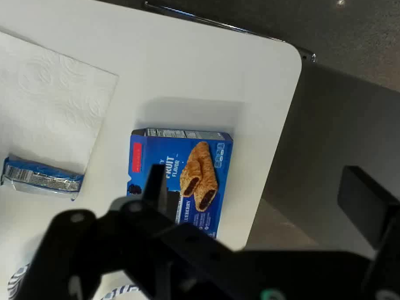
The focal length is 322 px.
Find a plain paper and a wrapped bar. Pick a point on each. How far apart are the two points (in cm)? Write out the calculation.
Plain paper: at (39, 85), depth ≈ 48.3 cm
Wrapped bar: at (41, 177), depth ≈ 51.9 cm
Gap in the image plane ≈ 14.3 cm
Depth gap = 51.9 − 48.3 = 3.6 cm
Distance = √(gap in the image plane² + depth gap²) = √(14.3² + 3.6²) = 14.7 cm
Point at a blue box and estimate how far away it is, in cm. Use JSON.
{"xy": [179, 172], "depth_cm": 53.5}
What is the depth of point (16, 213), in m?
0.557
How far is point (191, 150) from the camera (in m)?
0.526
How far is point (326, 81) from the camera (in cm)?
80.2
